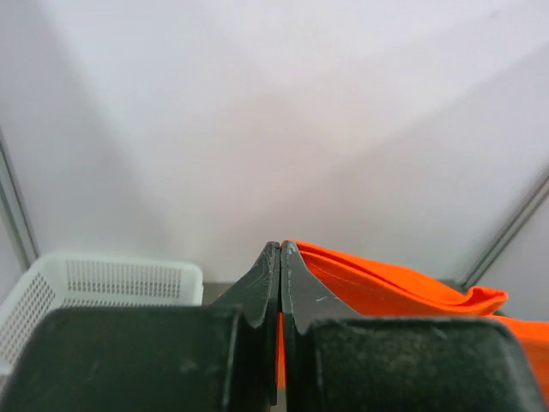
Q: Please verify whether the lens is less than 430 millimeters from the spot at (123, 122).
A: No
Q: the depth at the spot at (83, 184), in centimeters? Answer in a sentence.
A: The spot at (83, 184) lies at roughly 63.9 centimeters from the camera.
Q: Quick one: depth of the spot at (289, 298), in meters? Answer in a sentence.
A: The spot at (289, 298) is at a depth of 0.084 meters.
